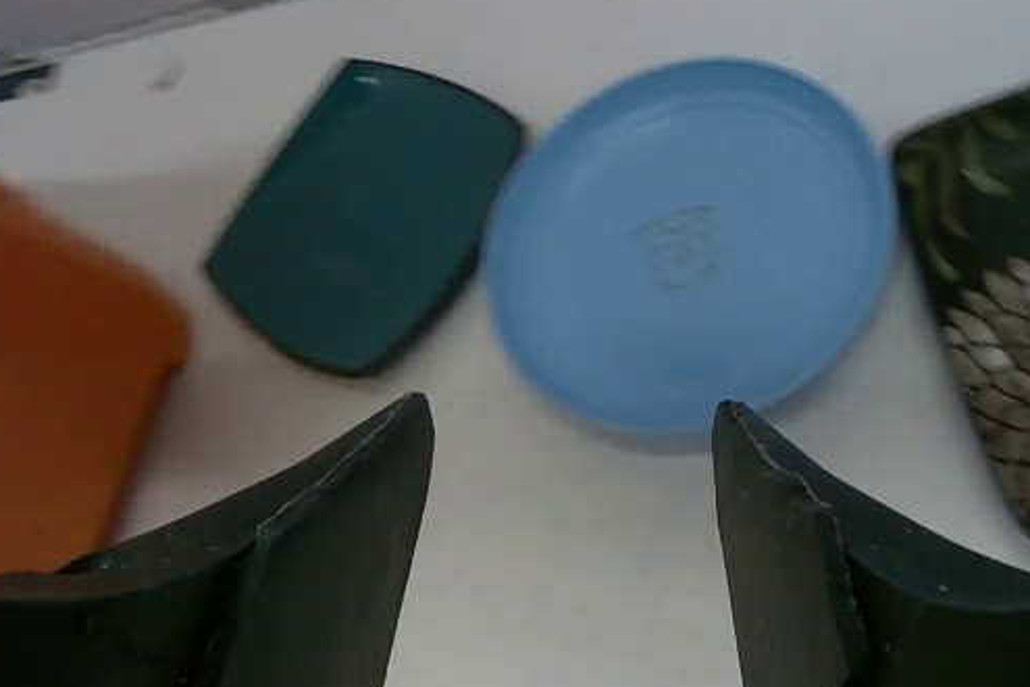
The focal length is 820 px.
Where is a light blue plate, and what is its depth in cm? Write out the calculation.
Location: (689, 244)
Edge pixels: (495, 323), (884, 168)
Size in the image = sqrt((884 - 495)**2 + (323 - 168)**2) = 419 px
True size ~ 19.8 cm
Distance from the camera = focal length * true size / size in the image = 820 * 19.8 / 419 = 38.7 cm
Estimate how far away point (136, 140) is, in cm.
62.3
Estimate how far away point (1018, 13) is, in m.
0.39
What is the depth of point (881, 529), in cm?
8.9
